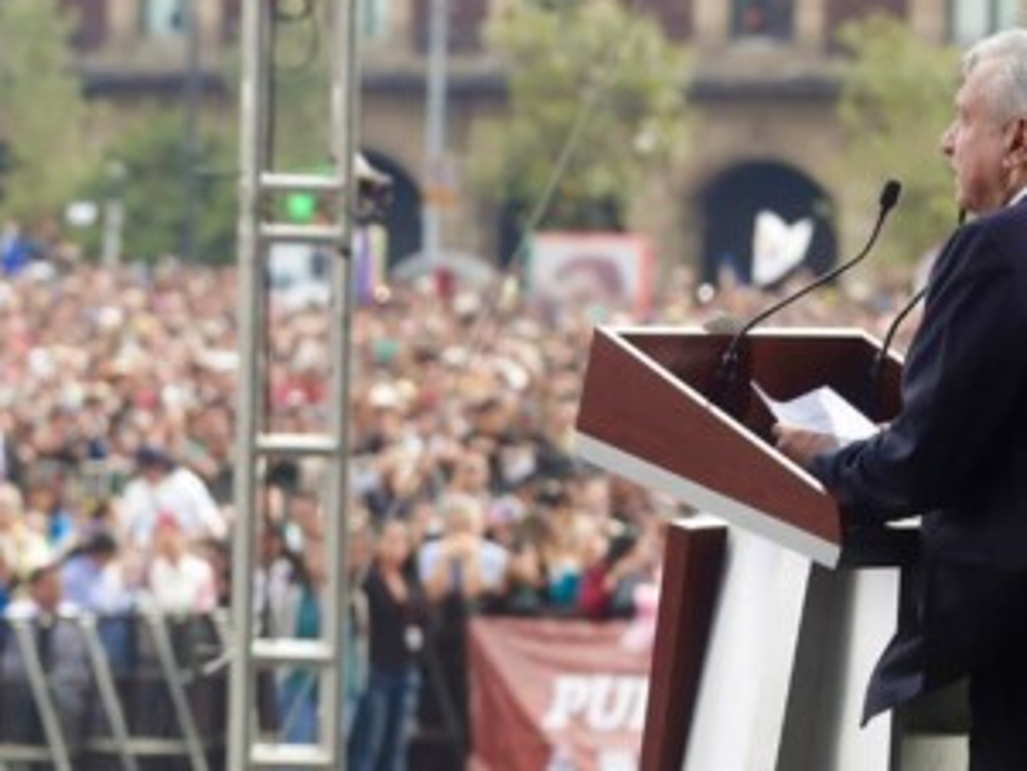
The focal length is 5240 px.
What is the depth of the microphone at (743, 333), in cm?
680.1
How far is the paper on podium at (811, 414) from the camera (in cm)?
669.5
